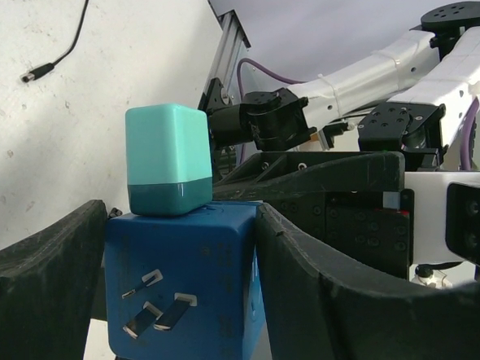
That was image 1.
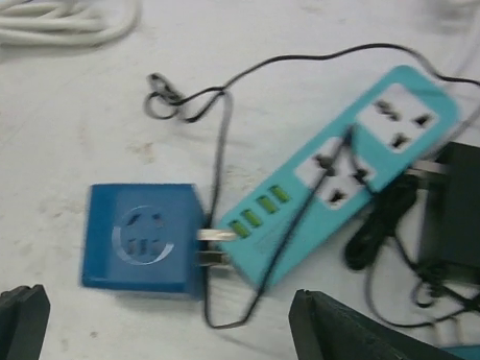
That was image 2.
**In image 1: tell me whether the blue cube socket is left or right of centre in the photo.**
Left

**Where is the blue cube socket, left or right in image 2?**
Left

